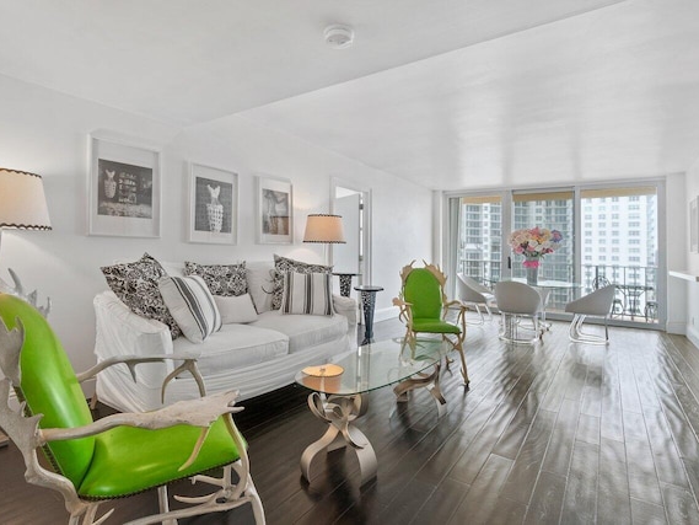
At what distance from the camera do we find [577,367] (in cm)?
379

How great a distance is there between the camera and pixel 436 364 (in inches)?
105

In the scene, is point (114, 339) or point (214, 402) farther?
point (114, 339)

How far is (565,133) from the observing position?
3986mm

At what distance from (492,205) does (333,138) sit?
415cm

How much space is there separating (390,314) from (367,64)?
473 centimetres

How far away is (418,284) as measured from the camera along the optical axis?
368 cm

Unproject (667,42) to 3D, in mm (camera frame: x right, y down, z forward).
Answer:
(1877, -1296, 2260)

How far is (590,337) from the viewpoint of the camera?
203 inches

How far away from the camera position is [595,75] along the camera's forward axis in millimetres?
2693

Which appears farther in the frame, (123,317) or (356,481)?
(123,317)

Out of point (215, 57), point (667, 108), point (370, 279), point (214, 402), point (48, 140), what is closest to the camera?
point (214, 402)

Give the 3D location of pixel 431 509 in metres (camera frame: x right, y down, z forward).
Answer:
(0.35, 1.05, 1.65)

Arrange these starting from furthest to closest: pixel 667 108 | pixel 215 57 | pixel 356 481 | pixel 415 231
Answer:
pixel 415 231
pixel 667 108
pixel 215 57
pixel 356 481

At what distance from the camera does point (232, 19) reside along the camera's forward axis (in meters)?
1.87

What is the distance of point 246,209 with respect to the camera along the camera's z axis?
405 cm

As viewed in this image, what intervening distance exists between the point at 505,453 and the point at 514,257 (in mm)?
5564

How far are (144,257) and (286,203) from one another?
1903mm

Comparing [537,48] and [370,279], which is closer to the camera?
[537,48]

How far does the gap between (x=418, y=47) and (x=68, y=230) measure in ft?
8.71

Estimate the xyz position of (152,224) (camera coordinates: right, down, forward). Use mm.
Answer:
(-1637, -317, 3303)

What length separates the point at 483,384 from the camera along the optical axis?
3.27m

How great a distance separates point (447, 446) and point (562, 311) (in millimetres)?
5537
